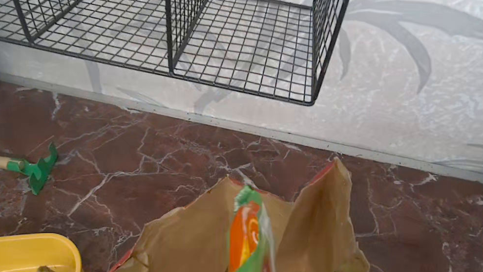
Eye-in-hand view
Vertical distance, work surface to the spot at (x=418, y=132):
4.6 cm
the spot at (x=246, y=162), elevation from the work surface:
0.0 cm
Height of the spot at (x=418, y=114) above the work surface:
8.6 cm
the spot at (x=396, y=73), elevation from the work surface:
15.4 cm
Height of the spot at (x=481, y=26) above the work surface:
25.1 cm
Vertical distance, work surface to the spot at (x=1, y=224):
0.0 cm
